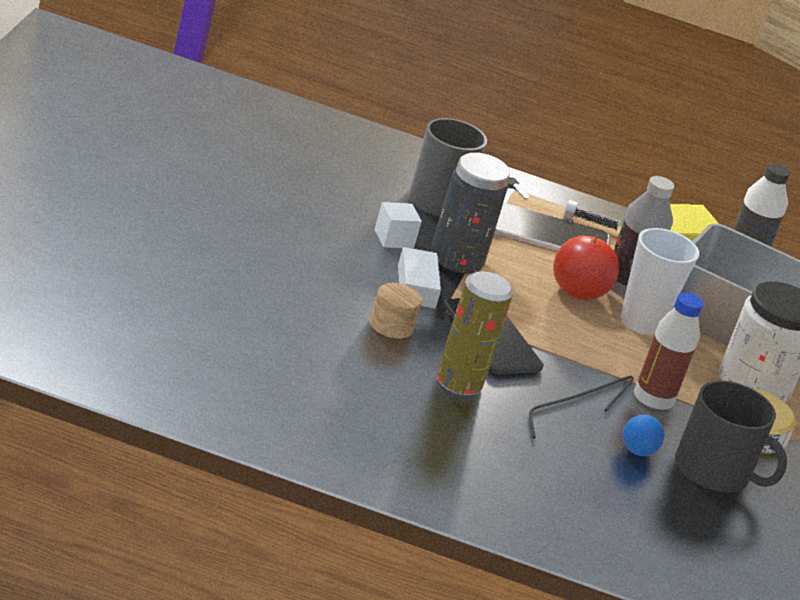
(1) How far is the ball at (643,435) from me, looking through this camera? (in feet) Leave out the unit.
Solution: 7.5
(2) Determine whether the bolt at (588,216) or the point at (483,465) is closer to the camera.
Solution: point at (483,465)
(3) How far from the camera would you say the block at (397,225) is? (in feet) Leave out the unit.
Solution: 8.4
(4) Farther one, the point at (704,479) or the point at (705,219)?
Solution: point at (705,219)
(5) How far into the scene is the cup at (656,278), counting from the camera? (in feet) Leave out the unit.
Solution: 8.2
